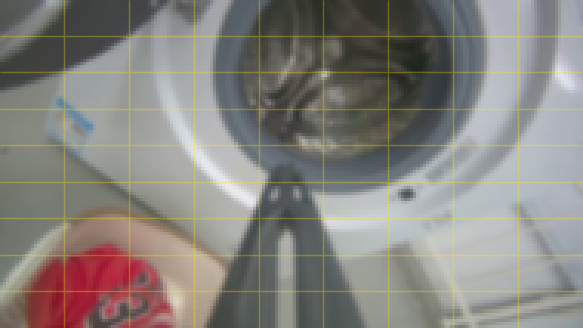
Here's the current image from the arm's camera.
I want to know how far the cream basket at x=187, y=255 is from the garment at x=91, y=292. approx. 14.3 cm
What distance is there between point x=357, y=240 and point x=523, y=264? approx. 224.0 cm
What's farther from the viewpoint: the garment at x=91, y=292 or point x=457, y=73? the garment at x=91, y=292
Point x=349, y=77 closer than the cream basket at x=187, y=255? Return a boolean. false
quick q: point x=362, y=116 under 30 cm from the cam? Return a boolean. false
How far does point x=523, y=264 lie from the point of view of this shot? approx. 169.3 cm
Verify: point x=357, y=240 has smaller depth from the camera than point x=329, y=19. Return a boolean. true
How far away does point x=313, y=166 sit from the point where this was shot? approx. 42.3 cm
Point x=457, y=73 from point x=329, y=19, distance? approx. 40.9 cm
